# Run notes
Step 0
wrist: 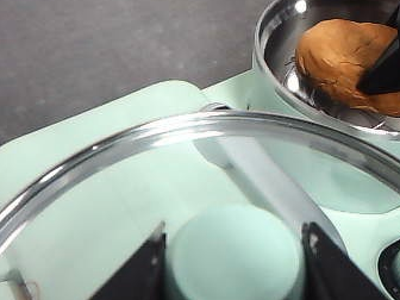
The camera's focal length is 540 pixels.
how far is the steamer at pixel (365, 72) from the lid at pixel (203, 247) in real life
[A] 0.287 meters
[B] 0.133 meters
A
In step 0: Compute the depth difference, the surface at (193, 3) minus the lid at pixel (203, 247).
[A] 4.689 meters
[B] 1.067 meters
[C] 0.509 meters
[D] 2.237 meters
C
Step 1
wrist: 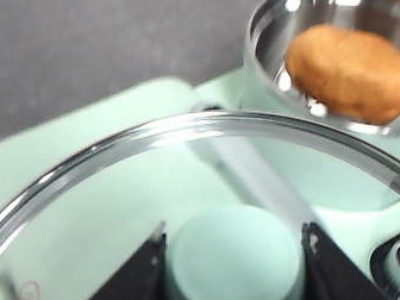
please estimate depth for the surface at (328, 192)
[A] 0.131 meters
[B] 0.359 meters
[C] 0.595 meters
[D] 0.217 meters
B
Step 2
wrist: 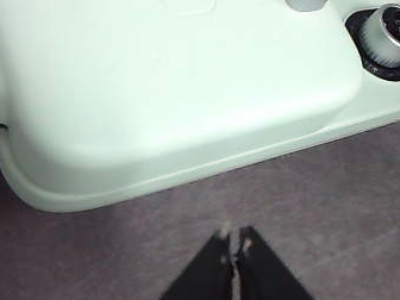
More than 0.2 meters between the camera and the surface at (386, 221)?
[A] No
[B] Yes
B
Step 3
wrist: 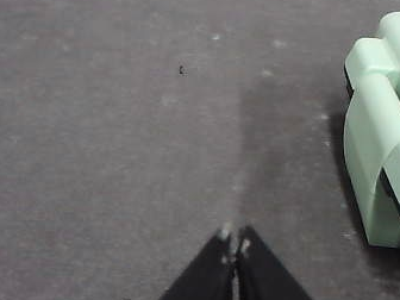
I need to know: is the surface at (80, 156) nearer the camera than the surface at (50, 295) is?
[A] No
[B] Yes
A
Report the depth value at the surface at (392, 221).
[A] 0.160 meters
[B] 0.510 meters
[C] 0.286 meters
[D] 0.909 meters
C
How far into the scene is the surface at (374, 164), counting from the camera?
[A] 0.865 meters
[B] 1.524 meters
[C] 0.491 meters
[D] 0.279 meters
D
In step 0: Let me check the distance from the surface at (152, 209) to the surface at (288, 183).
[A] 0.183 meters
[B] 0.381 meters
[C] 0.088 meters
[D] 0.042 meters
C
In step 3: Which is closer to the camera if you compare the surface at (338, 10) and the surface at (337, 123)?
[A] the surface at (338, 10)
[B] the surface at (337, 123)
B
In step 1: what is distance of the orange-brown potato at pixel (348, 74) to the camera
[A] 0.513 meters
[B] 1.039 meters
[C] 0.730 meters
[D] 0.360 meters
D
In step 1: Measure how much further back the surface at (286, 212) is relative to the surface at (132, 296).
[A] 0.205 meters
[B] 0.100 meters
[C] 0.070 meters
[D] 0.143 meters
A
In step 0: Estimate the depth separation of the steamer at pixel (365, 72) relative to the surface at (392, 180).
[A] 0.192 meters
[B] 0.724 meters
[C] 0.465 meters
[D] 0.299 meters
A
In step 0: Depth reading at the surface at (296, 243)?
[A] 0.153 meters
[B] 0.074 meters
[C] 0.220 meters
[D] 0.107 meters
D
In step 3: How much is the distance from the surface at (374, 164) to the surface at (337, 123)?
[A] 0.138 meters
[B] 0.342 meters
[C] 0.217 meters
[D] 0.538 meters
A
